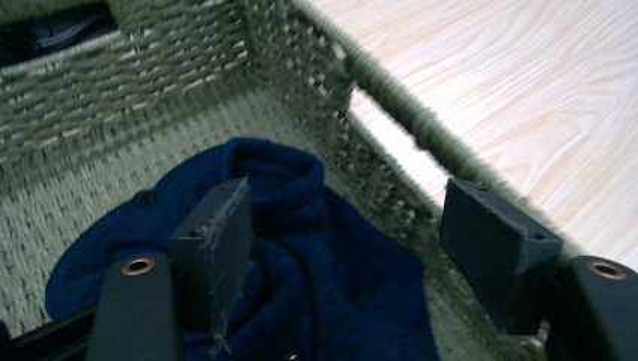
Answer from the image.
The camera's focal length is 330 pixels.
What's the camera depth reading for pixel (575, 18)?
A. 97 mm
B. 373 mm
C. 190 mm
B. 373 mm
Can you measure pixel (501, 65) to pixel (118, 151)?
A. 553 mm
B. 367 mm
B. 367 mm
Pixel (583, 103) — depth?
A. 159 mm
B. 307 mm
B. 307 mm
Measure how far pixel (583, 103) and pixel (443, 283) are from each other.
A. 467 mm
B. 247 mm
B. 247 mm
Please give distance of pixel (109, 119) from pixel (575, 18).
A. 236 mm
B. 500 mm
B. 500 mm
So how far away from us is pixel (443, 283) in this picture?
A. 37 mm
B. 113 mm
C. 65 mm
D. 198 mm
D. 198 mm
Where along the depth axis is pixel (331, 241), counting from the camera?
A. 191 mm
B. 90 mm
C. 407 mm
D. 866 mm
A. 191 mm
